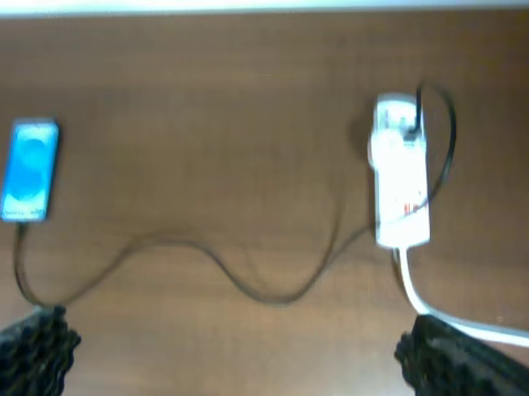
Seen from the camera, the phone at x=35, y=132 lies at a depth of 56.8cm.
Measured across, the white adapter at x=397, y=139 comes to 6.6cm.
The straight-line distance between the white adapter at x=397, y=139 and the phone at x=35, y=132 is 54.2cm.
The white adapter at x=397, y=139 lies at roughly 46.3cm from the camera.
